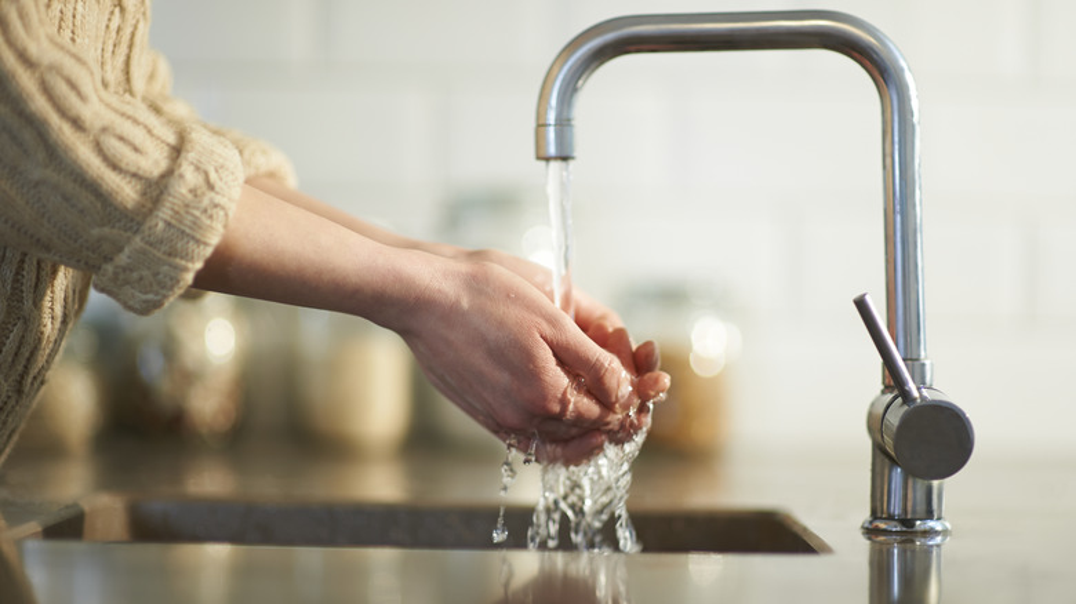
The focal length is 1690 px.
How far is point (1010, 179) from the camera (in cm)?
147.8
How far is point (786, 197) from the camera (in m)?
1.47
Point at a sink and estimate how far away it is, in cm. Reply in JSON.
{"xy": [399, 527], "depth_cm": 112.9}
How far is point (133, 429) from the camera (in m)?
1.42
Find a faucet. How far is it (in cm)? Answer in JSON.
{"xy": [904, 400], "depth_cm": 91.4}
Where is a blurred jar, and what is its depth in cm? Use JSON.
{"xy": [687, 363], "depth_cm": 136.6}
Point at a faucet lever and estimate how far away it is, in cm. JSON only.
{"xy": [915, 414], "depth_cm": 90.6}
